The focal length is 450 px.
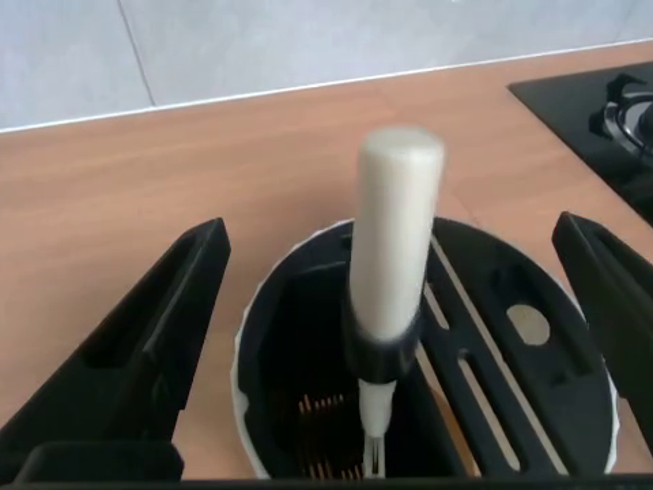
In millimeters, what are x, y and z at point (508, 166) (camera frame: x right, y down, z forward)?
(201, -86, 475)

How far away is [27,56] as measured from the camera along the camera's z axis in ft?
1.63

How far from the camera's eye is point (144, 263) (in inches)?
16.92

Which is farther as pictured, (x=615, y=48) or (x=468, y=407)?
(x=615, y=48)

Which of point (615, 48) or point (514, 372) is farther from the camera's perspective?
point (615, 48)

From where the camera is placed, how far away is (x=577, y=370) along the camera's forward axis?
163 mm

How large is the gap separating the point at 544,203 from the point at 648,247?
103 mm

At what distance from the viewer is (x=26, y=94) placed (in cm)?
52.7

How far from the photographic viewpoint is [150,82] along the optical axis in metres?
0.55

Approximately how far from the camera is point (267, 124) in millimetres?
552

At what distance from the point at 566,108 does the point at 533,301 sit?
457 mm

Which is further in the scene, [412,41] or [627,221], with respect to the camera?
[412,41]

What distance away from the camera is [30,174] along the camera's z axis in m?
0.51

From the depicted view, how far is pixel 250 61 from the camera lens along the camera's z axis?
56.3 cm

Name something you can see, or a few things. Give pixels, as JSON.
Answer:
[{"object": "utensil", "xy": [387, 272]}]

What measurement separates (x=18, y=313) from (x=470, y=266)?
1.270 ft

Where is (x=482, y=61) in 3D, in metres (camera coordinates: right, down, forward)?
(0.230, -0.269, 0.639)

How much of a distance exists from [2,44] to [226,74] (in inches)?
8.90
